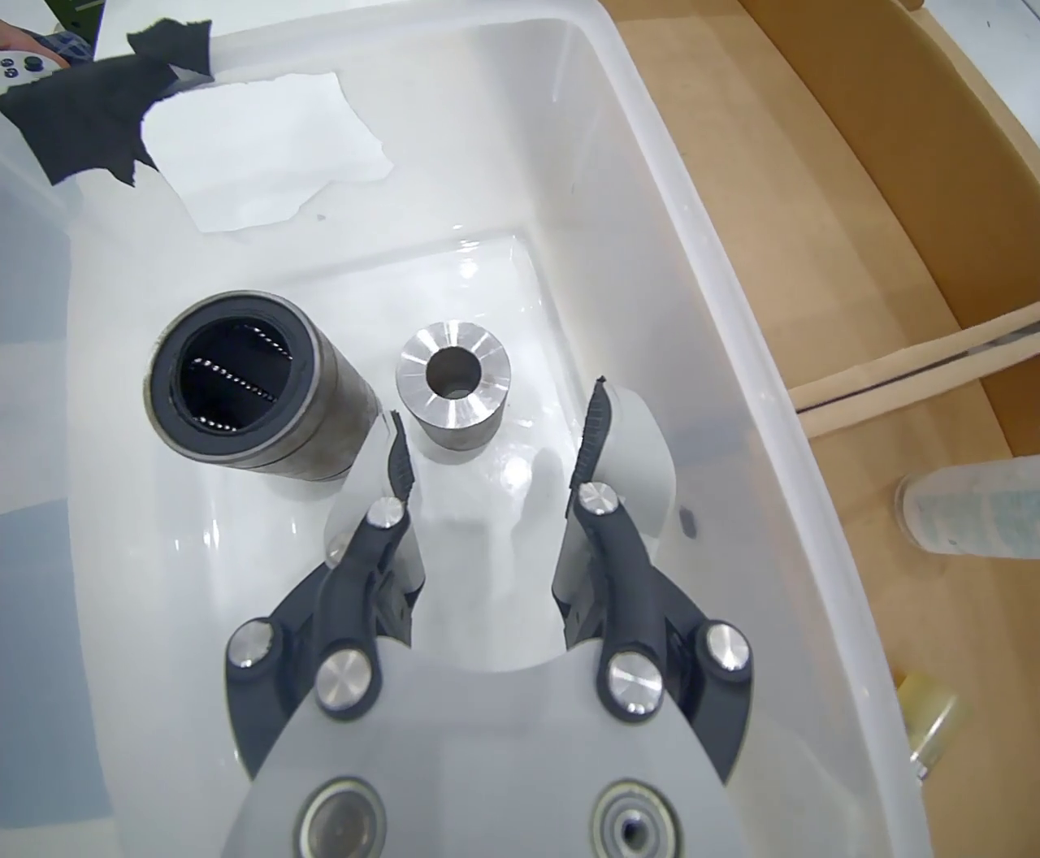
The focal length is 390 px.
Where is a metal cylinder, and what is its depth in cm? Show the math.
Location: (452, 370)
Endpoints: (396, 370), (506, 397)
Size in pixels = sqrt((506 - 396)^2 + (397 - 370)^2) = 113 px
Real size: about 3.8 cm
Depth = focal length * real size / size in pixels = 390 * 3.8 / 113 = 13.1 cm
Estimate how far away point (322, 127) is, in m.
0.128
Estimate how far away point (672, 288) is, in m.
0.100
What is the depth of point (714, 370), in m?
0.090
